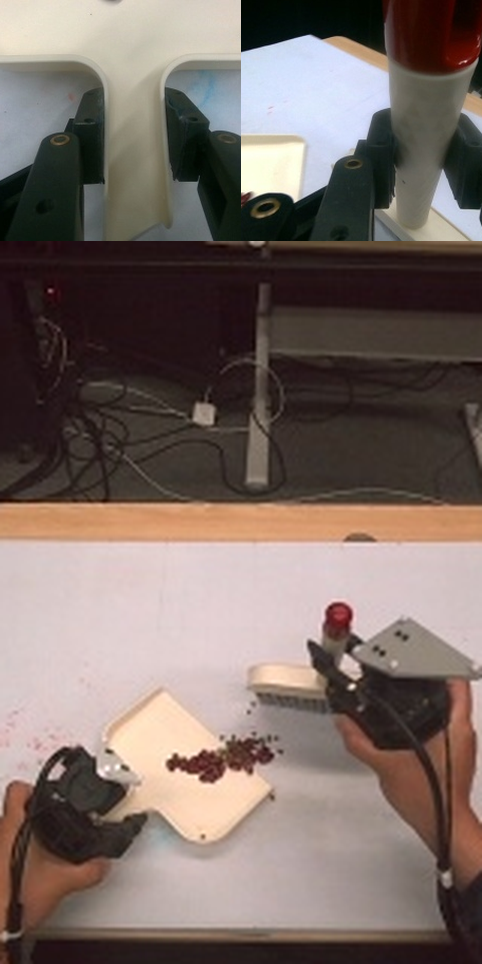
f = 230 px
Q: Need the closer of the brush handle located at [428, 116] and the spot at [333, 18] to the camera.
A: The brush handle located at [428, 116].
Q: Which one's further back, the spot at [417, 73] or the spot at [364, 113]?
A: The spot at [364, 113].
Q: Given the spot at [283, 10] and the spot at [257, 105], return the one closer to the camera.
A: The spot at [257, 105].
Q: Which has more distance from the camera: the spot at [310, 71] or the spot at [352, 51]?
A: The spot at [352, 51].
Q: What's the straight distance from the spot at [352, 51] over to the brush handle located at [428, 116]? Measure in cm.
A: 53.6 cm.
